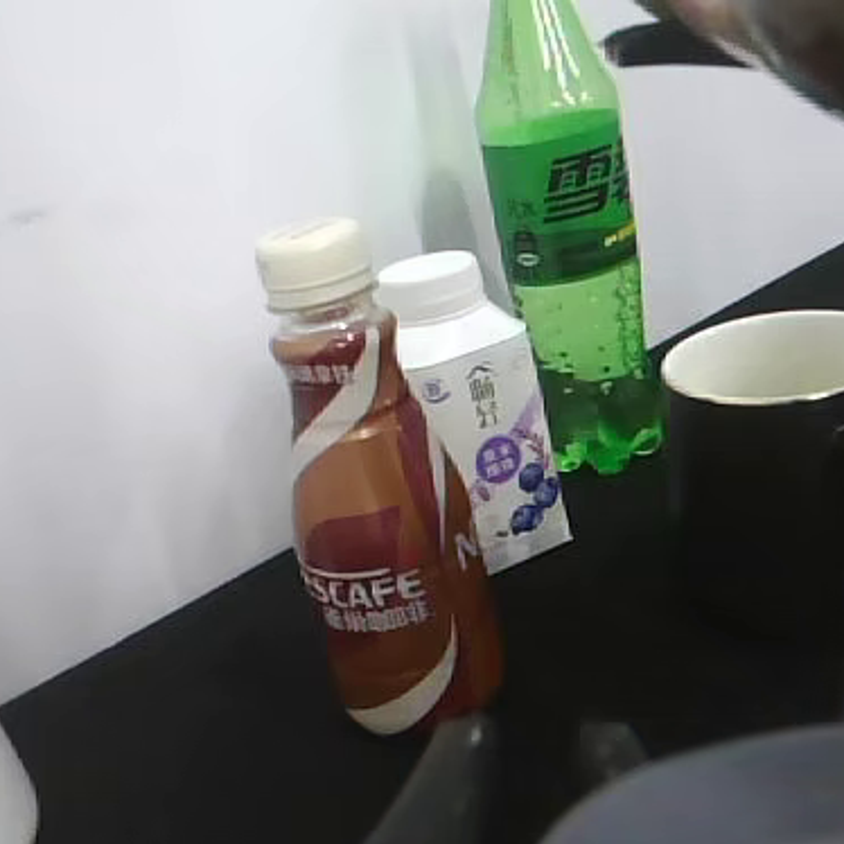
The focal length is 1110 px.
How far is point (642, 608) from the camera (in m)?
0.398
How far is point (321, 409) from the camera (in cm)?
31.6
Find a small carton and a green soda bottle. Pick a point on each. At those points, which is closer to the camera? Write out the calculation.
Small carton: pixel (488, 405), depth ≈ 41.3 cm
Green soda bottle: pixel (563, 247), depth ≈ 45.8 cm
Depths: 41.3 < 45.8
Closer: small carton
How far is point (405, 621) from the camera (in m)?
0.330
